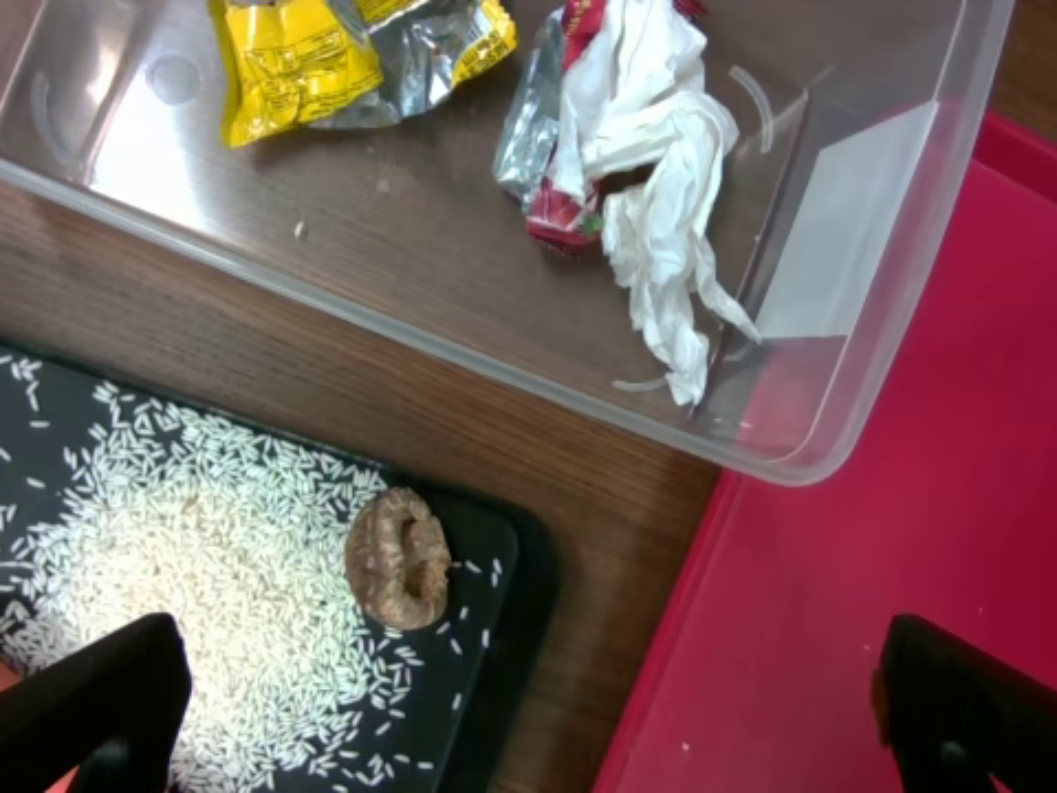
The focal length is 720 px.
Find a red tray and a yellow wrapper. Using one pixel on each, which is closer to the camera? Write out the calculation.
Red tray: at (1025, 516), depth ~ 32.2 cm
Yellow wrapper: at (300, 62), depth ~ 25.1 cm
Depths: 25.1 < 32.2
Answer: yellow wrapper
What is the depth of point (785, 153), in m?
0.30
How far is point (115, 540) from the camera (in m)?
0.26
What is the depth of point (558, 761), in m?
0.29
